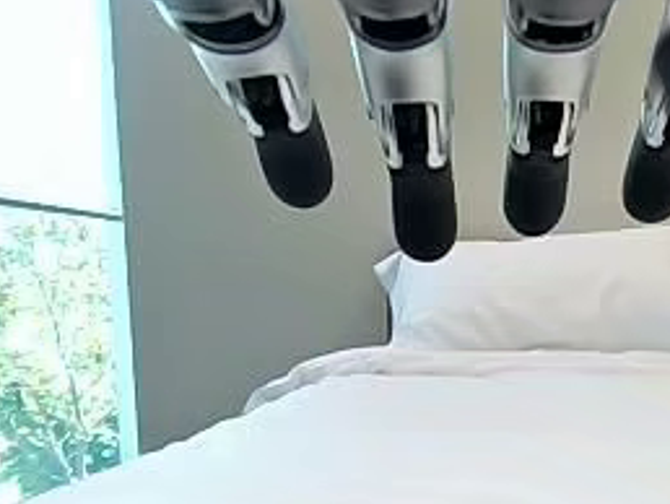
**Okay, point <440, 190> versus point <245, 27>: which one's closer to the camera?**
point <245, 27>

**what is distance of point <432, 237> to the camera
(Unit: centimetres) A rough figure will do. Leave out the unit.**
19

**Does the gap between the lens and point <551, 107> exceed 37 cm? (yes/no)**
No

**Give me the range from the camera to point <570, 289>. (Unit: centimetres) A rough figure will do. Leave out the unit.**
102

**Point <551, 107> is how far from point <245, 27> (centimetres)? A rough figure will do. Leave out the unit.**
6

